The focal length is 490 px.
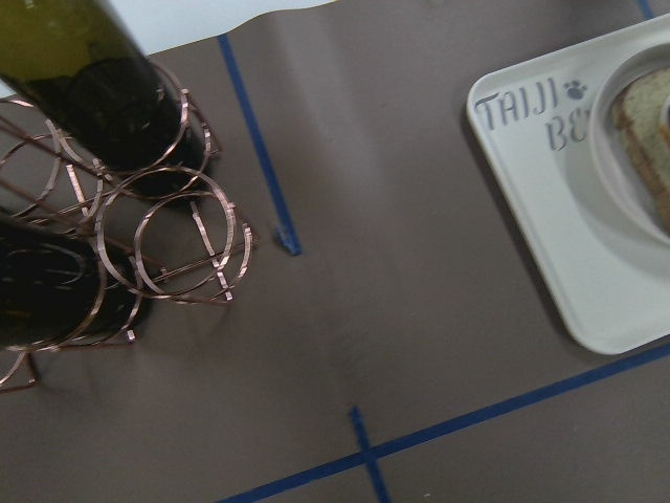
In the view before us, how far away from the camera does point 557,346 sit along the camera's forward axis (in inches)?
16.24

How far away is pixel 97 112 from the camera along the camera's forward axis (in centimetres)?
30.8

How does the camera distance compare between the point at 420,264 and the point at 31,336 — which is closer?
the point at 31,336

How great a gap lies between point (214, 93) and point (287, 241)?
0.511ft

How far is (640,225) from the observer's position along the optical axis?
42.6 cm

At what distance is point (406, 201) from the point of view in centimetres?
43.3

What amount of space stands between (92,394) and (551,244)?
41.1 centimetres

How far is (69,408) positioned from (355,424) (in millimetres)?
237

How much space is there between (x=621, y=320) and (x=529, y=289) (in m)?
0.081

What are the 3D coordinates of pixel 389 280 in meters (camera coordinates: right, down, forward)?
(0.047, 0.022, 0.422)

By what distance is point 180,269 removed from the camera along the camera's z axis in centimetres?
42.1

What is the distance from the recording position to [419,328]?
415mm

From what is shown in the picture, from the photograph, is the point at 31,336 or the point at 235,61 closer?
the point at 31,336

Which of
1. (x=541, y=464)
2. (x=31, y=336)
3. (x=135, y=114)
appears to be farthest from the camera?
(x=541, y=464)

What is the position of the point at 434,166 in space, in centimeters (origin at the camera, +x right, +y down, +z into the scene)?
(9.0, -8.0, 43.9)

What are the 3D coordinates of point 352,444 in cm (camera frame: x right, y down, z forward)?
(1.4, 15.6, 39.9)

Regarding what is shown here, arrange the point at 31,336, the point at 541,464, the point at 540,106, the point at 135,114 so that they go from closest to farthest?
1. the point at 31,336
2. the point at 135,114
3. the point at 541,464
4. the point at 540,106

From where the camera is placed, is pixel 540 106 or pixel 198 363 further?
pixel 540 106

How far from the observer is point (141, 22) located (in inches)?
18.29

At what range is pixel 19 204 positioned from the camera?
430 mm

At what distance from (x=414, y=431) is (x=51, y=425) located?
29.9 centimetres

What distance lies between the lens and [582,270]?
422mm

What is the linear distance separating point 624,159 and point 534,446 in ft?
0.862
